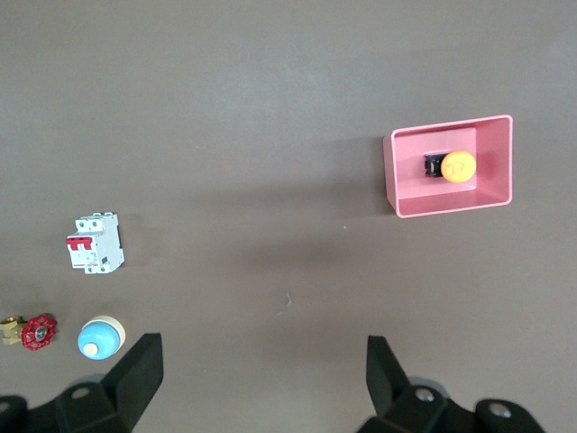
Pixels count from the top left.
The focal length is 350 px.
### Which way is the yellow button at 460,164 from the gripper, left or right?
right

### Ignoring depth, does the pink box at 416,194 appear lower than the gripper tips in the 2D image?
No.

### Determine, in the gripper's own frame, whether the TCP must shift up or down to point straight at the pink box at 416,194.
up

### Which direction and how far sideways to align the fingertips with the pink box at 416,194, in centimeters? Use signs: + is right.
19.3

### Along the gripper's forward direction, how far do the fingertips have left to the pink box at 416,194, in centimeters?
34.1

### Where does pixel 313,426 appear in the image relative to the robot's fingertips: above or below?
Below.

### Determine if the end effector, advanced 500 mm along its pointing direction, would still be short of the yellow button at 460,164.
No.

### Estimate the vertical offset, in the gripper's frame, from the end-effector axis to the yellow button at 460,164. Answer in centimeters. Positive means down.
-9.3

